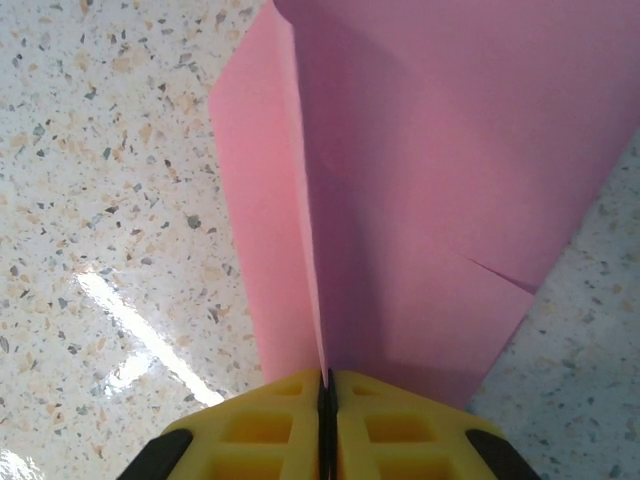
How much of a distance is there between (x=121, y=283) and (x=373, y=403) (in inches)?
2.82

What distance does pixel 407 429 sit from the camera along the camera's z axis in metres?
0.070

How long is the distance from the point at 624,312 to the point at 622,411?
0.90 inches

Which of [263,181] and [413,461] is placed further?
[263,181]

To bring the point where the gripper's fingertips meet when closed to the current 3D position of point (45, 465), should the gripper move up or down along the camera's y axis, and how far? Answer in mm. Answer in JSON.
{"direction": "down", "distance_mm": 23}

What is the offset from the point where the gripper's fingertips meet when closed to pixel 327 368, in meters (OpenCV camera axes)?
(0.000, -0.005, 0.001)

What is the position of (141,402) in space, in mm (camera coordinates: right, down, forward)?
(-46, 41, 100)

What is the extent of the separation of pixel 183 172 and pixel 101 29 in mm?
47

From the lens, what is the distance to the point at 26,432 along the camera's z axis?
0.102m

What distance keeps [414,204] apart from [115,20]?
0.095 m

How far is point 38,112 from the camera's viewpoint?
0.106 m

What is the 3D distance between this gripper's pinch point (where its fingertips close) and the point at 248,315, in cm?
2.6

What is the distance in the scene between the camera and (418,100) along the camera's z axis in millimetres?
95

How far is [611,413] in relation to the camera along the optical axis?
0.090 meters

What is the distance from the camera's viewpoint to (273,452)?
0.187 ft

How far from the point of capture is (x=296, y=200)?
0.098 m

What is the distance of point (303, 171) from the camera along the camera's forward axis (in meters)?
0.098

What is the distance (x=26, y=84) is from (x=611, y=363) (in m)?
0.167

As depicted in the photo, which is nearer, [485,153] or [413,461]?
[413,461]

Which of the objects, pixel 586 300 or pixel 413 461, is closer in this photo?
pixel 413 461

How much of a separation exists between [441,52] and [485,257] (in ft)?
0.167

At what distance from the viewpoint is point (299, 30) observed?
3.91 inches

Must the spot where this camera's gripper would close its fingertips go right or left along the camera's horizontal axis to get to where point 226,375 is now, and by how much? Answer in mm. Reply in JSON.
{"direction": "left", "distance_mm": 25}

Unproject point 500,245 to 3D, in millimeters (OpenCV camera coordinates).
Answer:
(43, 0, 93)

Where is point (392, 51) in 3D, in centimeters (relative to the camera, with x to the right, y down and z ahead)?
(1.8, -4.8, 9.6)
